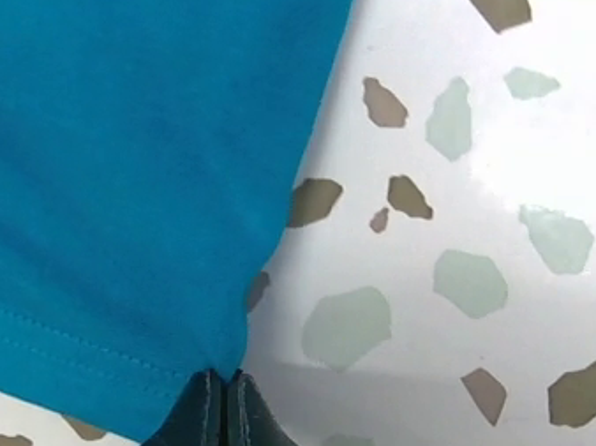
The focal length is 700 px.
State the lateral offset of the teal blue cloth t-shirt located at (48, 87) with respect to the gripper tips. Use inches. It comes to 1.3 in left.
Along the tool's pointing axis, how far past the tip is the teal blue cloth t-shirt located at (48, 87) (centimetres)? 3.6 cm more.
